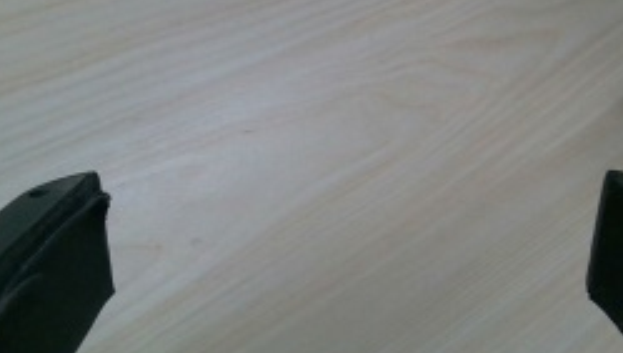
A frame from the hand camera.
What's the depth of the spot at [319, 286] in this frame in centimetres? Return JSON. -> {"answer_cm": 22.5}
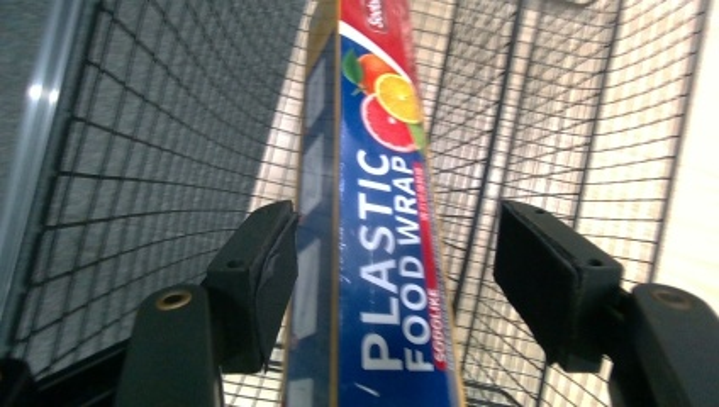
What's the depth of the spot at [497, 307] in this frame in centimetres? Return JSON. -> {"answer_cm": 32.5}
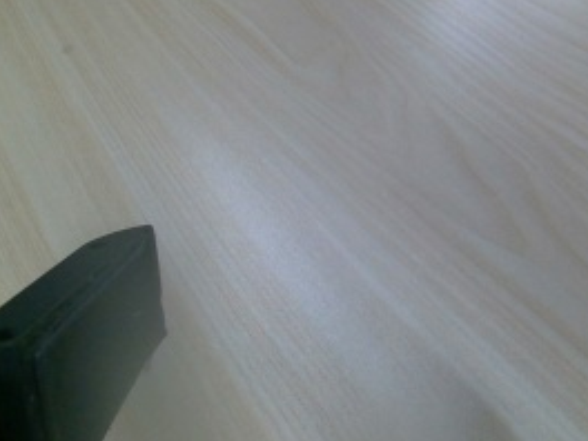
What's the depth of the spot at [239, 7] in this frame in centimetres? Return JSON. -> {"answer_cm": 24.7}
